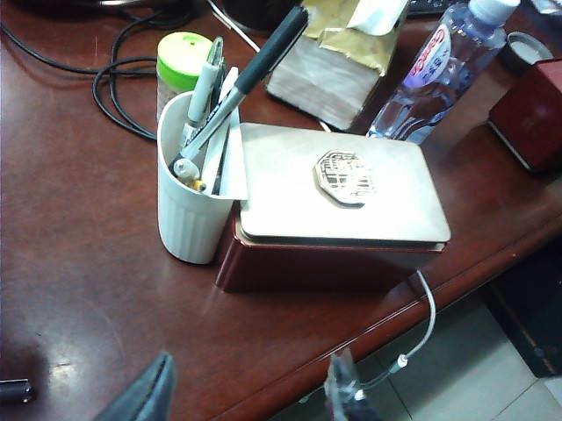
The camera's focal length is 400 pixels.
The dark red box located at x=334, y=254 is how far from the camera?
I'd say 26.9 cm.

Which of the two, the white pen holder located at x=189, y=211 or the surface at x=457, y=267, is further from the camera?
The more distant is the surface at x=457, y=267.

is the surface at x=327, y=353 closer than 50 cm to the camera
Yes.

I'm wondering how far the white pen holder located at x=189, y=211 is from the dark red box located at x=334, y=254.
Straight line: 9.9 cm.

